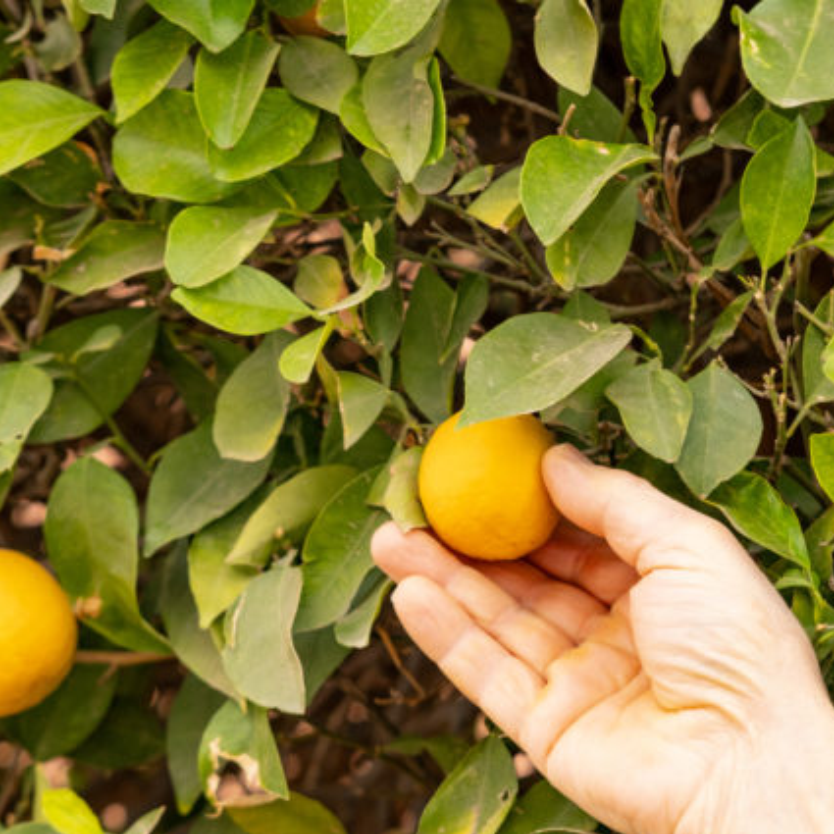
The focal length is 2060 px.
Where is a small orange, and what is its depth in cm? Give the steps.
Position in the image: (487, 487)
Endpoints: (456, 415), (509, 558)
Apparent size = √((509 - 456)² + (558 - 415)²) = 153 px
True size ≈ 5.4 cm
Distance = focal length · true size / apparent size = 2060 · 5.4 / 153 = 72.7 cm
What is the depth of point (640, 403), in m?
0.70
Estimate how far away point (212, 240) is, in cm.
74.7
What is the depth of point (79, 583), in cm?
84.8
